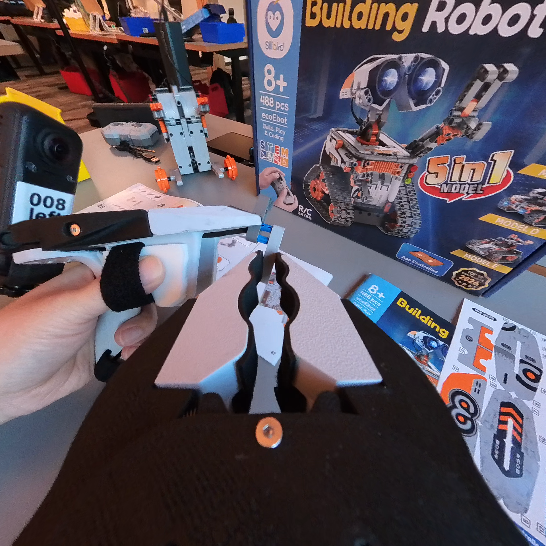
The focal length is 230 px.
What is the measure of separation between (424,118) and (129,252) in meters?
0.24

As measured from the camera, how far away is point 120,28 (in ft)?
8.02

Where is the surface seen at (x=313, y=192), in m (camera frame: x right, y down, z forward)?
(0.053, -0.104, 0.297)

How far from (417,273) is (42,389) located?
34.4cm

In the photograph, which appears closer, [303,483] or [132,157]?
[303,483]

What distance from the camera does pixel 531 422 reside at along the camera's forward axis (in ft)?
0.57

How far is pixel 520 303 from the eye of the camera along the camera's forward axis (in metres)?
0.25

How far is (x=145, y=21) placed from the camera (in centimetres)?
198.2

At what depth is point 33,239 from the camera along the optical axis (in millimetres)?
124

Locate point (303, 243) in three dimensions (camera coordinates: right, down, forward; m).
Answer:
(0.040, -0.039, 0.305)

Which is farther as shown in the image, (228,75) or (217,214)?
(228,75)

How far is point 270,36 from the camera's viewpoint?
0.720 ft

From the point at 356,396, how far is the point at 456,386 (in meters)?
0.19

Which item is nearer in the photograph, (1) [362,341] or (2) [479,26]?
(1) [362,341]

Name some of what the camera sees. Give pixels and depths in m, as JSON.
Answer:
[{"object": "counter", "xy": [339, 254], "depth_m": 0.292}]

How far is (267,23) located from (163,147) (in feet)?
1.21

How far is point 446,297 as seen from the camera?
25.0 centimetres

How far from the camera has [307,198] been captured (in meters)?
0.31
